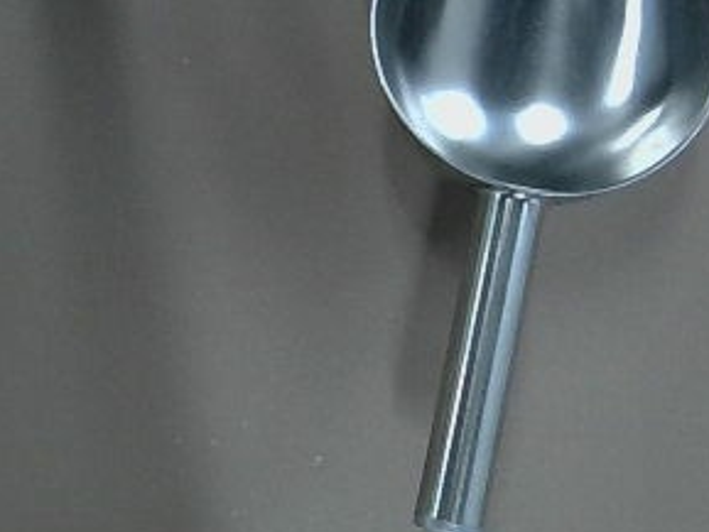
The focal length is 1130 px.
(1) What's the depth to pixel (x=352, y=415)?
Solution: ~358 millimeters.
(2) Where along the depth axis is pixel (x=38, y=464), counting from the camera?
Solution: ~356 millimeters.
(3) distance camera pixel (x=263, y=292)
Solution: ~356 millimeters.
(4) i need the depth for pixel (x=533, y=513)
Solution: ~360 millimeters.
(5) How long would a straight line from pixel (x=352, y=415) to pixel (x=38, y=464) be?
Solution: ~102 millimeters.
